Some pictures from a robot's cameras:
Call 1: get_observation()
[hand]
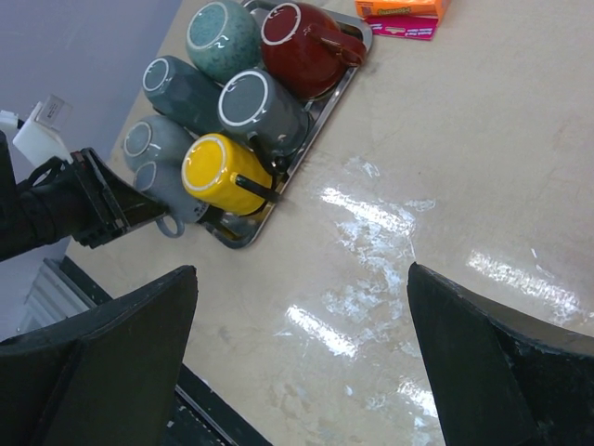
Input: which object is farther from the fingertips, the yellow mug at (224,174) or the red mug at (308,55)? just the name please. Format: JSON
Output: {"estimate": "red mug"}
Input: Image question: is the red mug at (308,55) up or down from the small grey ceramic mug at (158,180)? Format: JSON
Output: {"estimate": "up"}
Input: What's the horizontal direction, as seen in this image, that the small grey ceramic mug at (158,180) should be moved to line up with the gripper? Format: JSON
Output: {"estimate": "right"}
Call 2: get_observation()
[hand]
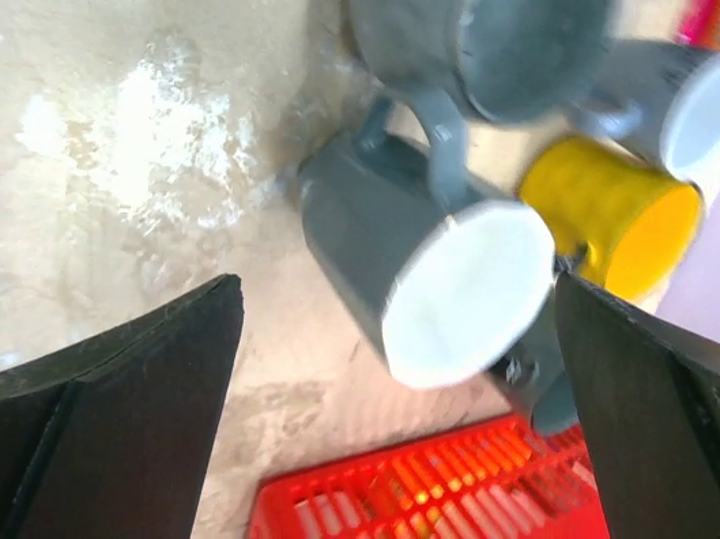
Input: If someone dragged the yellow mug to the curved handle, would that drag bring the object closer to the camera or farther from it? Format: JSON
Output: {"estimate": "closer"}
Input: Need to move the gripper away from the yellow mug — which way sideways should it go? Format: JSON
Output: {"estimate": "left"}
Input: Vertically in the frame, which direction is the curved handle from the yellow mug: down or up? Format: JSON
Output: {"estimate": "up"}
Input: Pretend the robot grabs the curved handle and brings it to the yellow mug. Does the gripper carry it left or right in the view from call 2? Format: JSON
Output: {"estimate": "right"}
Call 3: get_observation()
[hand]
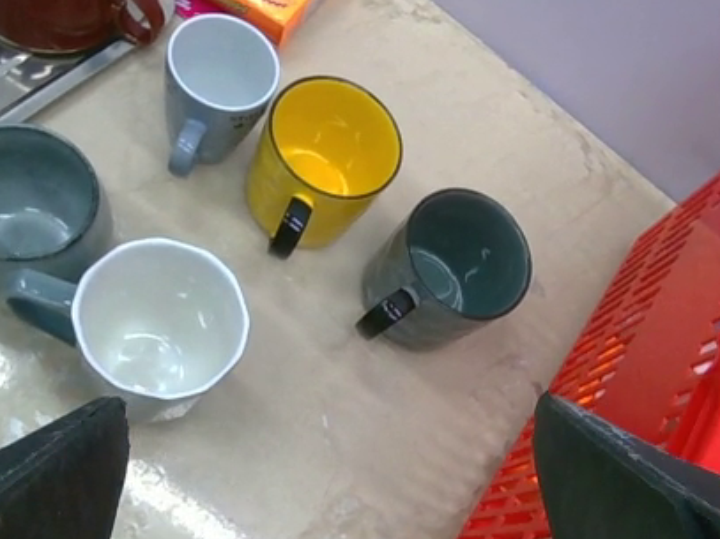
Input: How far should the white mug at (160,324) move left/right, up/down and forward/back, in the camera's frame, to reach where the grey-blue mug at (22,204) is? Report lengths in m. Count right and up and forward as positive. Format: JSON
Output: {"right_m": -0.091, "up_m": 0.074, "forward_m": 0.022}
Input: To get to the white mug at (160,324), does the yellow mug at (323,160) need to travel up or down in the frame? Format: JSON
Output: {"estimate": "down"}
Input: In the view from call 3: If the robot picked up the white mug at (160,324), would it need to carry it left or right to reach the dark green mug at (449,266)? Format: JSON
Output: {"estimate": "right"}
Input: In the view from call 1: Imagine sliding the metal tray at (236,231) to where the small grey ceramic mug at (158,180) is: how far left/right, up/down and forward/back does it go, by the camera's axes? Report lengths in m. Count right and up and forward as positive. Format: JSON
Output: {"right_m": -0.091, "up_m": 0.065, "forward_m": -0.047}
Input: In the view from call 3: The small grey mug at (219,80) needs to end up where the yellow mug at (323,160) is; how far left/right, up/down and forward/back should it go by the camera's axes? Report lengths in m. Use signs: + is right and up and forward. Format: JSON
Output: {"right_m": 0.064, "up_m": -0.038, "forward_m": 0.052}
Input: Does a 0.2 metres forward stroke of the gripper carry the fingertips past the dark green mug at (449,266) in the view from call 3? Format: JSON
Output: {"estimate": false}
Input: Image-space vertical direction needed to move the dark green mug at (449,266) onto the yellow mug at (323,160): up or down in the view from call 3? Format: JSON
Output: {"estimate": "up"}
